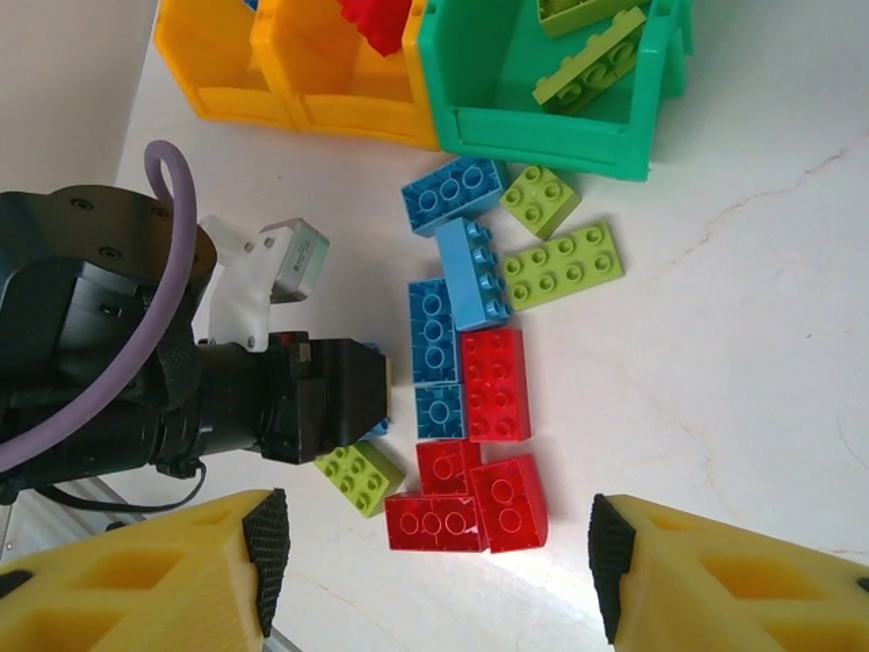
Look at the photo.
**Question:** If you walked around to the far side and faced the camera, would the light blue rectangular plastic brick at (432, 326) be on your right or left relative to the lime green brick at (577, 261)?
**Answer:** right

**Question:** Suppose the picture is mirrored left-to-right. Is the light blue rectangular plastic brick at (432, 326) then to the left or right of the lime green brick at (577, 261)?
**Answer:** right

